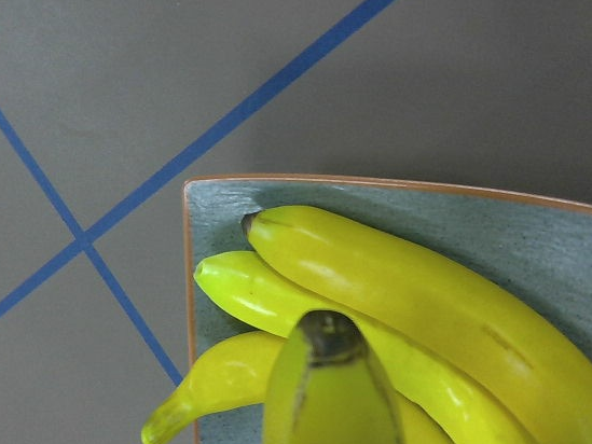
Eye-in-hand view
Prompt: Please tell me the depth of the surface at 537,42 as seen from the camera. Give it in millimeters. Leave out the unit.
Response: 254

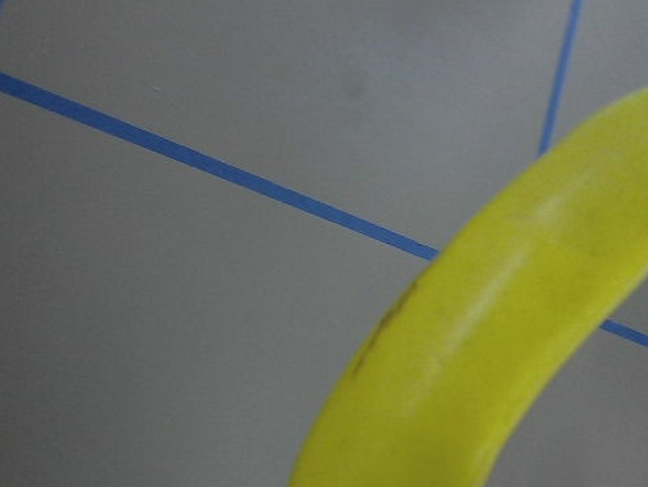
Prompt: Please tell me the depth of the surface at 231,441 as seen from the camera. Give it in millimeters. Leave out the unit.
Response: 405

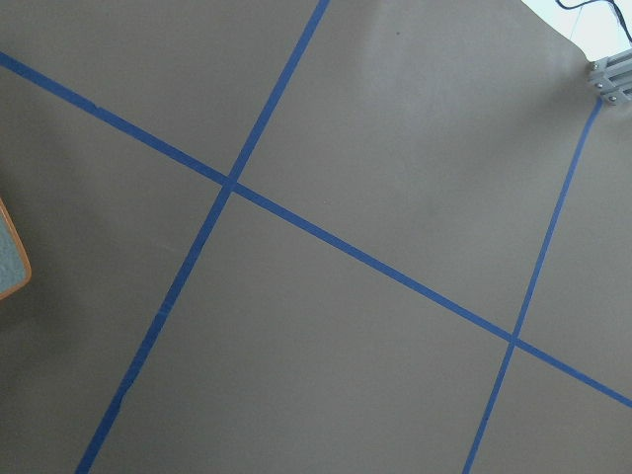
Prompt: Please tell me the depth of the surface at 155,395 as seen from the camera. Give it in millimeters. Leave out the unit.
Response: 418

